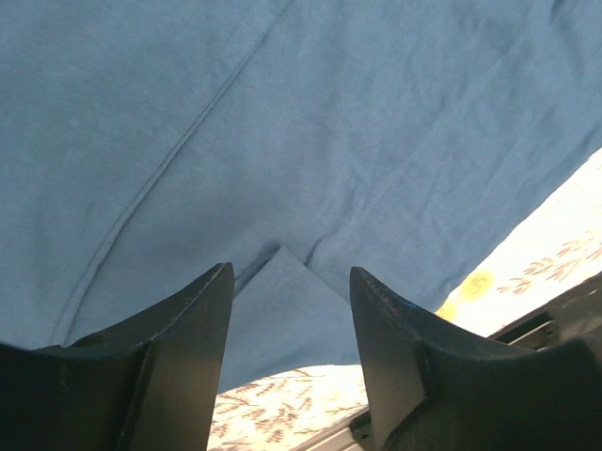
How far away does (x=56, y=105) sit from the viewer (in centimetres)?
15.4

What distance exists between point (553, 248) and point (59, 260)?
0.32 m

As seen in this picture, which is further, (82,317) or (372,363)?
(82,317)

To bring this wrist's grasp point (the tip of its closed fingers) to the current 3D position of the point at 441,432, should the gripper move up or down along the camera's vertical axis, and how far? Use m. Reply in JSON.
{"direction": "down", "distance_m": 0.017}

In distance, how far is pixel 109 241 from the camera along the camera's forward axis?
0.605 feet

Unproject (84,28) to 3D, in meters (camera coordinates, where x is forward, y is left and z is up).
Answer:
(0.144, 0.083, 0.079)

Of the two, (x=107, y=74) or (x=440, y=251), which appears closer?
(x=107, y=74)

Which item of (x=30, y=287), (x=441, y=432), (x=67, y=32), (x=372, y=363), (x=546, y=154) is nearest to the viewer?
(x=441, y=432)

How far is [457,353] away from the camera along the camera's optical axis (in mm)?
63

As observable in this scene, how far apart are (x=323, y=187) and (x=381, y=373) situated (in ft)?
0.40

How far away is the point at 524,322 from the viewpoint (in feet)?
0.99

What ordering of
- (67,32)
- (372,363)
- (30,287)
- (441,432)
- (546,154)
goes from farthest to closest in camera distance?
(546,154), (30,287), (67,32), (372,363), (441,432)

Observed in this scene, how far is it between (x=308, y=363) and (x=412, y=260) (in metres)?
0.10

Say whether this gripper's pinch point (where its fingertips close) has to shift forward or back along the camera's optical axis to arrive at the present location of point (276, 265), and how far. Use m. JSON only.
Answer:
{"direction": "forward", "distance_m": 0.063}

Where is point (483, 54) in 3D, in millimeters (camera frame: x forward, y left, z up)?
(183, -96, 88)

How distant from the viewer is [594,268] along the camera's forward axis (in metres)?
0.29

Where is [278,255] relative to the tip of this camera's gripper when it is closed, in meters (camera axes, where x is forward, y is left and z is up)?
(0.061, 0.007, 0.003)

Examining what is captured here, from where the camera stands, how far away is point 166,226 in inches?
7.50

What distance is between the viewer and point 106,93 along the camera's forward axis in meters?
0.16

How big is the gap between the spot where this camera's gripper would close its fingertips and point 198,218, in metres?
0.07

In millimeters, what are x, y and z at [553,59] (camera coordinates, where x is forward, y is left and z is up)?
(192, -137, 89)

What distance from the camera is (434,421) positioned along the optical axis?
0.06m

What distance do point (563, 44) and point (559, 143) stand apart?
0.186ft

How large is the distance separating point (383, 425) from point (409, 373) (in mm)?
29

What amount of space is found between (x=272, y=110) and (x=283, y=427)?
0.816 ft

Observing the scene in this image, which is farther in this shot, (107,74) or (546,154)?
(546,154)

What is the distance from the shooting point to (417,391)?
0.07m
